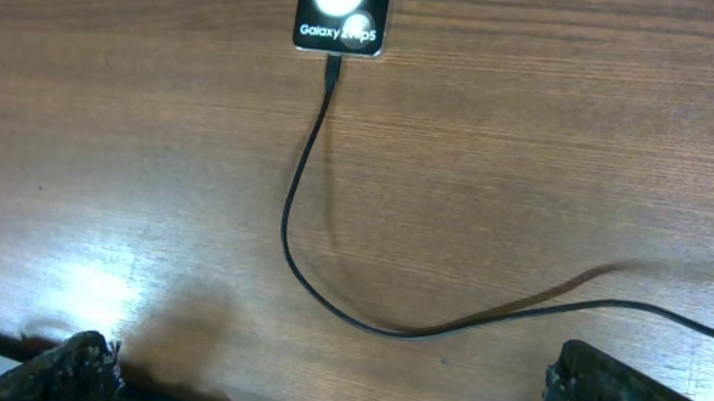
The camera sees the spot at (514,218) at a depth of 12.6 in.
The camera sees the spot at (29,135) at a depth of 17.2 in.
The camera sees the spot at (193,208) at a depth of 15.4 in.
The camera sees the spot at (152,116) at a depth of 15.6 in.
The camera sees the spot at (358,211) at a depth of 13.8 in.
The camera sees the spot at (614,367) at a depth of 3.2 in.
